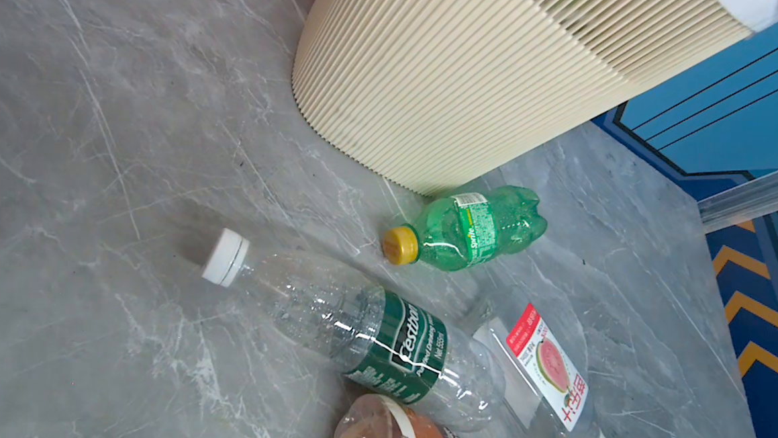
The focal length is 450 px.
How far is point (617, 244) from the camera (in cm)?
61.1
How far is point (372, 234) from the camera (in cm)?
39.5
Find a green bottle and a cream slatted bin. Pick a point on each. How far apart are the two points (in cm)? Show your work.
Green bottle: at (470, 226), depth ~ 38.4 cm
Cream slatted bin: at (507, 5), depth ~ 25.2 cm
Gap across the image ~ 11.6 cm
Depth gap = 38.4 - 25.2 = 13.2 cm
Total distance = sqrt(gap across the image**2 + depth gap**2) = sqrt(11.6**2 + 13.2**2) = 17.6 cm
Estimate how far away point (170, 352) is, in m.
0.281
